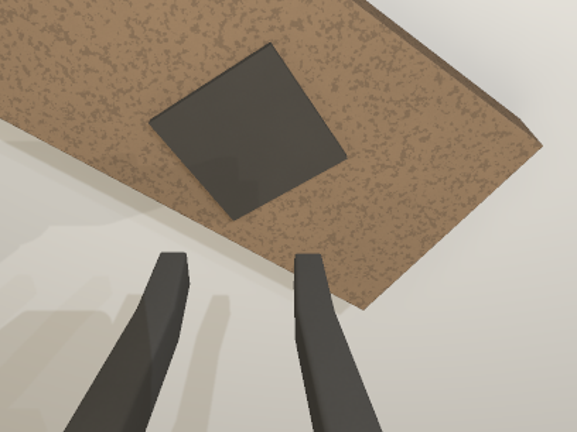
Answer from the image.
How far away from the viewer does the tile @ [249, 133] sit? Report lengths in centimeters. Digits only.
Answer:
20.1
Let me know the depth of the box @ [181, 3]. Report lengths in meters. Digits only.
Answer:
0.176
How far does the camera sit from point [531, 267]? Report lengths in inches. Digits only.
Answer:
11.1
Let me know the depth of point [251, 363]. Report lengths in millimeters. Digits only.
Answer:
318
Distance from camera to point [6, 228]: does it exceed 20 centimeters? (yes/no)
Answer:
Yes.
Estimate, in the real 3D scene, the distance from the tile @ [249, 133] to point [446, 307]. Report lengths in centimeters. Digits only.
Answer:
15.6
